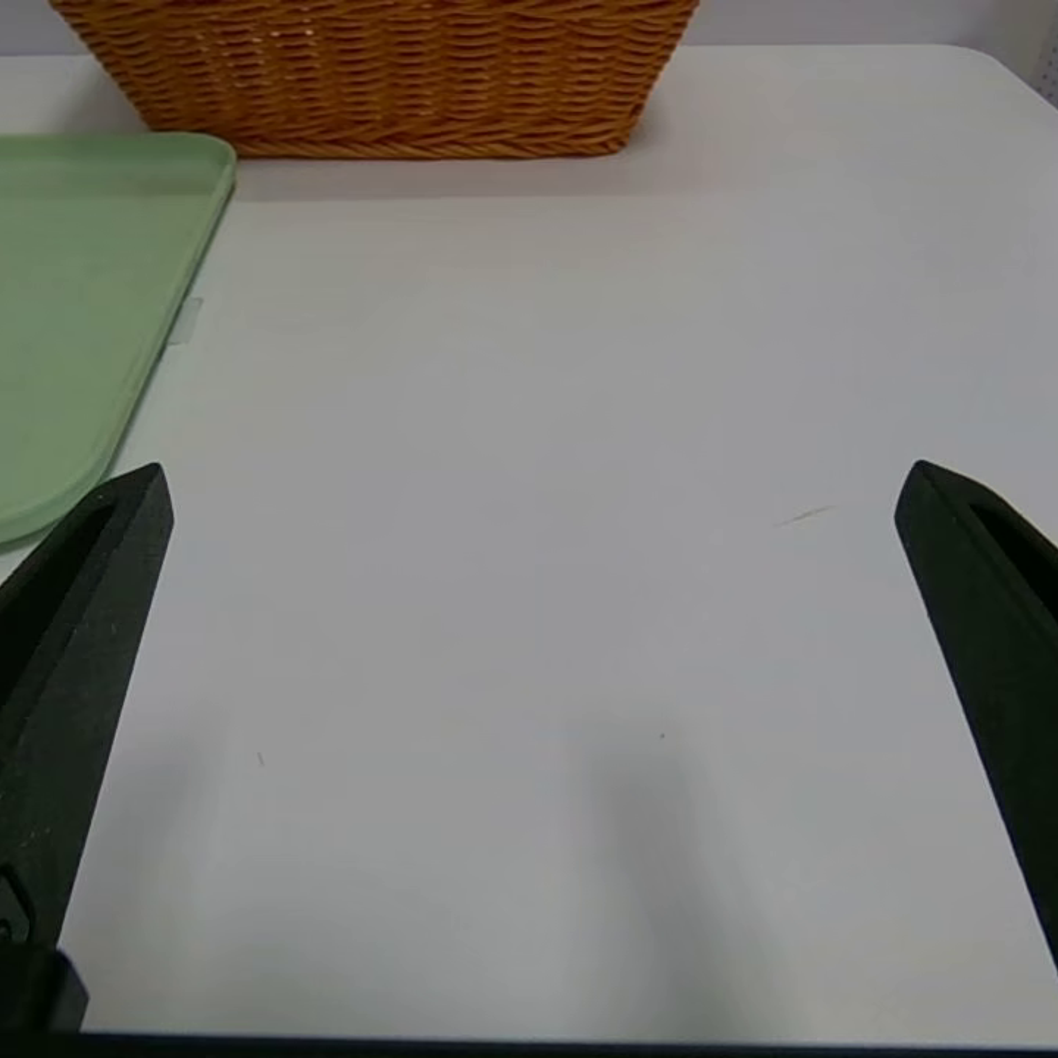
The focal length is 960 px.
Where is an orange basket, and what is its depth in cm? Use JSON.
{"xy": [313, 78], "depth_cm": 40.9}
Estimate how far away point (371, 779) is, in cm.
20.1
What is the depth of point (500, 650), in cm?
22.7
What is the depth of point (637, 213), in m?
0.40
